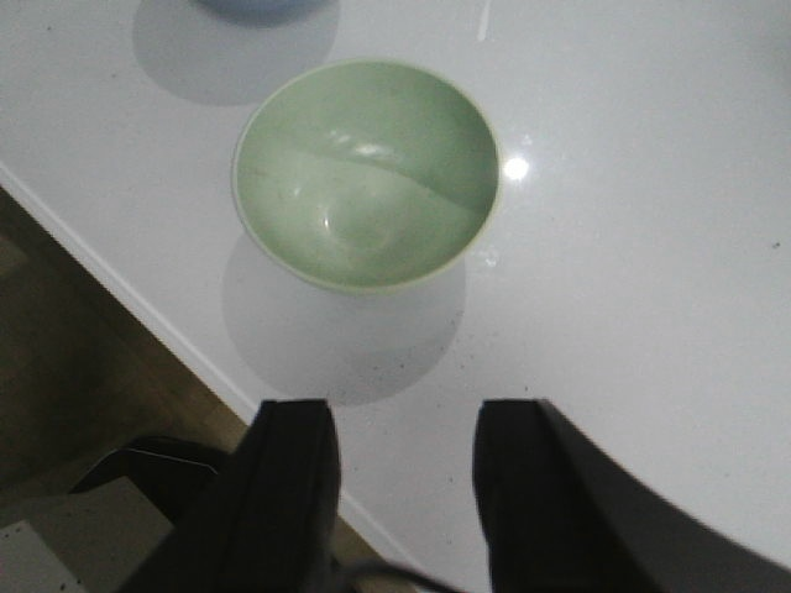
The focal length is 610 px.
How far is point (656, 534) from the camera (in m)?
0.074
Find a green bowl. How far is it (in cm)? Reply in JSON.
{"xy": [366, 176], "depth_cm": 35.7}
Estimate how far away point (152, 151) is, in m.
0.373
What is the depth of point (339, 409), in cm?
31.8
